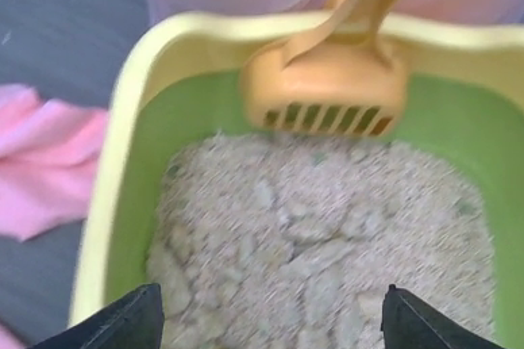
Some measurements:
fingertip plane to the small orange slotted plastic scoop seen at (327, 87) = 6.2 inches
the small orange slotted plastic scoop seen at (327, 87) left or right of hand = right
